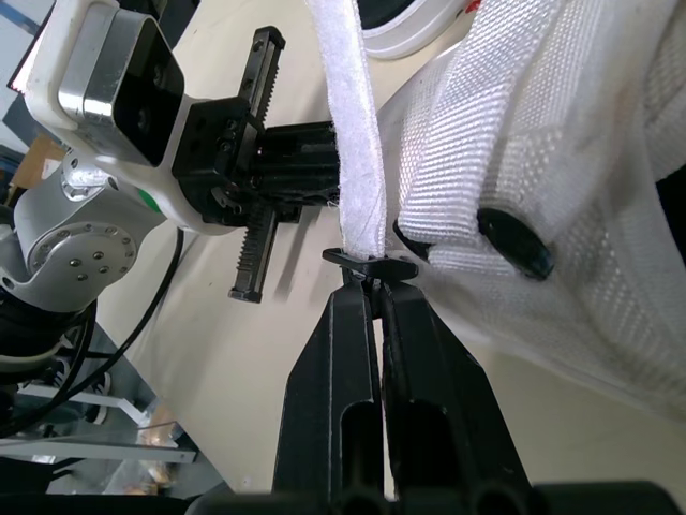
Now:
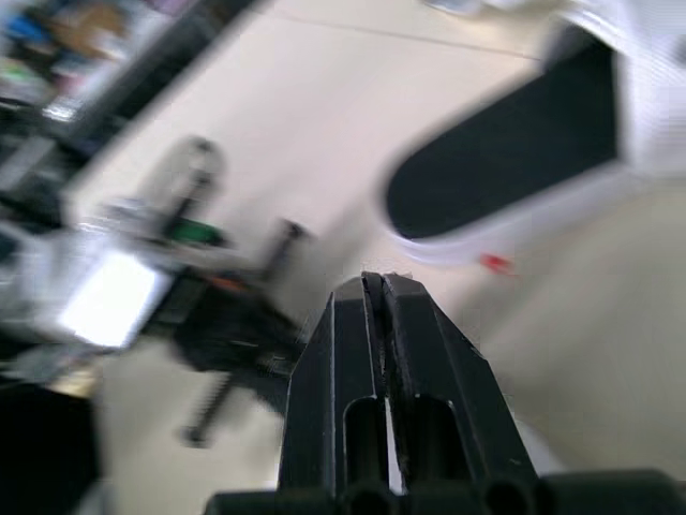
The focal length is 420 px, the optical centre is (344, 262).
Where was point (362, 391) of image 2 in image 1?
on the gripper
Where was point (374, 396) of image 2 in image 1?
on the gripper
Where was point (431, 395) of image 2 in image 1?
on the gripper
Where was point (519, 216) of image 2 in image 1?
out of view
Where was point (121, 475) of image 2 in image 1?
[204, 412]
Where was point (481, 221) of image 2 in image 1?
out of view
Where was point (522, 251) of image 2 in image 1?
out of view
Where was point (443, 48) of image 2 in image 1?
out of view
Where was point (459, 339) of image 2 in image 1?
on the gripper
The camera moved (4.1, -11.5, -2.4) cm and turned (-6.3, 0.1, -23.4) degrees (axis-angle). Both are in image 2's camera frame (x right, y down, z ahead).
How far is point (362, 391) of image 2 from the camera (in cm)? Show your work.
Same point in image 1: it moves with the camera, so can't triangulate
Depth ≈ 6.4 cm
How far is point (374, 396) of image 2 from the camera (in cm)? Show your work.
Same point in image 1: it moves with the camera, so can't triangulate
Depth ≈ 6.3 cm
